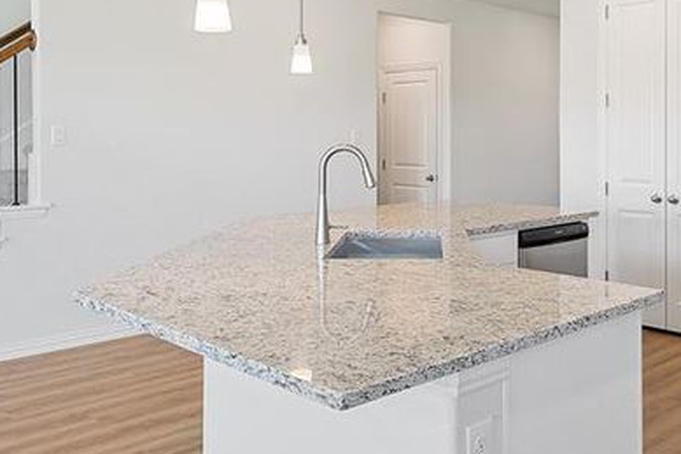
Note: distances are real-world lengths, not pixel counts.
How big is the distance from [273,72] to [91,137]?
4.54 feet

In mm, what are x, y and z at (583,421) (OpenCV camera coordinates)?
(589, 460, 1837)

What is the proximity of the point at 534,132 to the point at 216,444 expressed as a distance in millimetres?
6185

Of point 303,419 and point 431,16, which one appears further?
point 431,16

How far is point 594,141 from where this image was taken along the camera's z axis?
196 inches

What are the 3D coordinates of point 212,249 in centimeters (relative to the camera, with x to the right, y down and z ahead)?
(-43, 6, 277)

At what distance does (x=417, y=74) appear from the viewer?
7208mm

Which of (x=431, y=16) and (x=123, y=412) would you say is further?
(x=431, y=16)

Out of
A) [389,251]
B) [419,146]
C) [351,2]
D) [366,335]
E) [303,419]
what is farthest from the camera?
[419,146]

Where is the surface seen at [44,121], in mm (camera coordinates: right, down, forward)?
(-1695, -640, 4678)

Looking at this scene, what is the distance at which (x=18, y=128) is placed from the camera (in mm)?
5228

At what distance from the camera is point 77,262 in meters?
4.93

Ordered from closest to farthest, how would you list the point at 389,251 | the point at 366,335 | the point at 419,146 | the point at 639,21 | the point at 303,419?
the point at 366,335
the point at 303,419
the point at 389,251
the point at 639,21
the point at 419,146

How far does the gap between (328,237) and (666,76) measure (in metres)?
2.82

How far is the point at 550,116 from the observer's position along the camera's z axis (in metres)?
7.94

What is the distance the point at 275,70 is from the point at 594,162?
2395 mm

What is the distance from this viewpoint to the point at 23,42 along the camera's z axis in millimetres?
4550

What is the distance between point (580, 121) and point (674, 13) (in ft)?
3.23

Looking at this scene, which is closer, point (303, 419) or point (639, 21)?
point (303, 419)

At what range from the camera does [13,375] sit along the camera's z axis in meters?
4.46

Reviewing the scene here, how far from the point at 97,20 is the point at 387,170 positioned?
350cm

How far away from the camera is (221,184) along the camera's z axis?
17.9 feet

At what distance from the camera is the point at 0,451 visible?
11.5 feet
